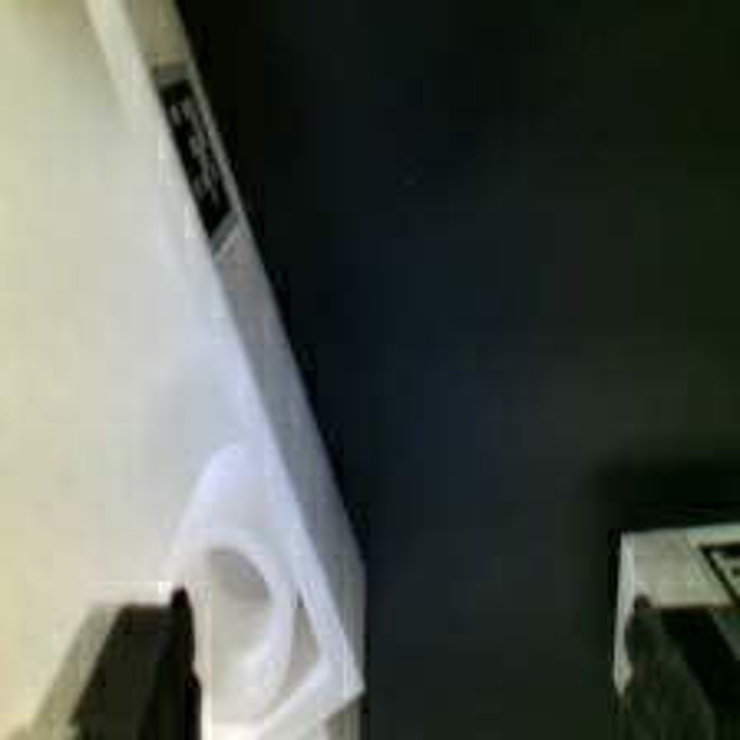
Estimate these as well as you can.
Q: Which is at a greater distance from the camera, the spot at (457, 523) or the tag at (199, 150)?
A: spot at (457, 523)
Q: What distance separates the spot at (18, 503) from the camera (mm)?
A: 150
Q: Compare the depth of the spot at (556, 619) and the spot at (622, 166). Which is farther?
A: spot at (556, 619)
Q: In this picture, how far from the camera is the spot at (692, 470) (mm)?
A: 155
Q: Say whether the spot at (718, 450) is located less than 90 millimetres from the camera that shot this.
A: no
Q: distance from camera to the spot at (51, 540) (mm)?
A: 153
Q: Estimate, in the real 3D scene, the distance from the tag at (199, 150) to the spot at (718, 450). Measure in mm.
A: 152
